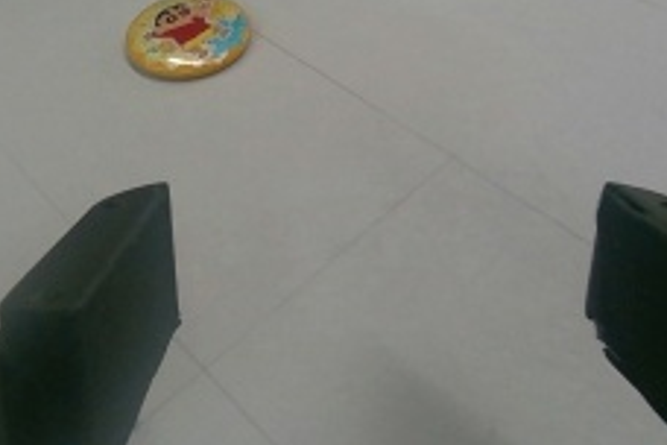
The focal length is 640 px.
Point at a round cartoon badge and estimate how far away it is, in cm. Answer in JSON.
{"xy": [188, 36], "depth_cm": 21.9}
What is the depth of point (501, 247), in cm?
16.8
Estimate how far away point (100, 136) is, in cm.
19.9
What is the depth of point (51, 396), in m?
0.067
